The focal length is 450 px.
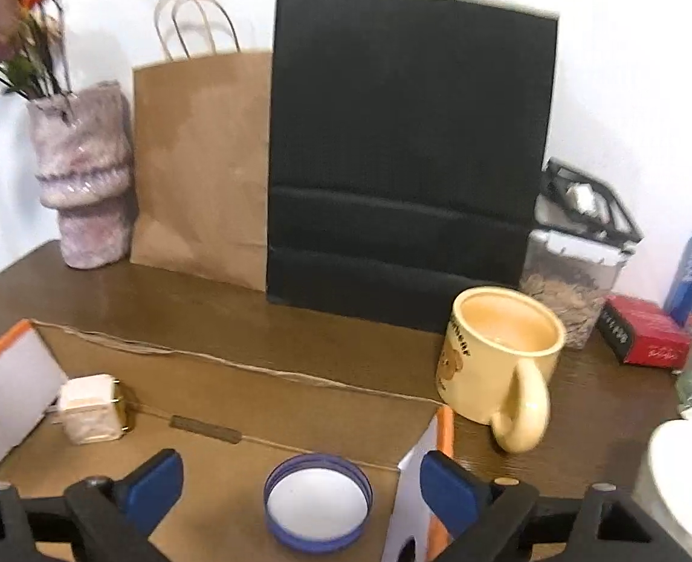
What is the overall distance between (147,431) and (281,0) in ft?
1.29

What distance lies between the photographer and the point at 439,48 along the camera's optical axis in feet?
1.14

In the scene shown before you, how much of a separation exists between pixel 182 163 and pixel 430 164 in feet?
0.93

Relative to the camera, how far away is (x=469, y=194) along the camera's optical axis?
39.5 centimetres

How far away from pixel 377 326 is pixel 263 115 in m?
0.25

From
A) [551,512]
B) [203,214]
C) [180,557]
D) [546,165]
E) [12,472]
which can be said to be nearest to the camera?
[551,512]

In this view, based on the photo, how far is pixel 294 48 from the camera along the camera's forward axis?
0.38 m

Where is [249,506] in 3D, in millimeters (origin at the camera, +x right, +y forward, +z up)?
(-61, 258, -143)

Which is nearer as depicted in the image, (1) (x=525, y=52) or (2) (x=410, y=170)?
(1) (x=525, y=52)

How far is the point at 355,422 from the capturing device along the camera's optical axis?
28.3 centimetres

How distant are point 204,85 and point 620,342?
0.54 metres

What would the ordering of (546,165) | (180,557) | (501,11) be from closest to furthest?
(180,557)
(501,11)
(546,165)

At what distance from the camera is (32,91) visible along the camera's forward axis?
0.43 m

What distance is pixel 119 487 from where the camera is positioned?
0.09 meters

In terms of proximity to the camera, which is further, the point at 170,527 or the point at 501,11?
the point at 501,11

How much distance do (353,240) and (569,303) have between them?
0.23 m

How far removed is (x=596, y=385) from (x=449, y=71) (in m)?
0.33

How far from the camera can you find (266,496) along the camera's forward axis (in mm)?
251

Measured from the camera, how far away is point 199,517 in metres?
0.24

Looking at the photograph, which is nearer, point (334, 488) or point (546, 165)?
point (334, 488)

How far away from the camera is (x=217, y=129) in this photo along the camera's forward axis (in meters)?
0.47

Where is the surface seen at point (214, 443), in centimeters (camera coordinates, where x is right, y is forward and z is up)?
(-9.5, 30.2, -11.7)

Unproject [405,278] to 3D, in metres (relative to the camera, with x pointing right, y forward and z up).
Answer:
(0.059, 0.444, 0.003)
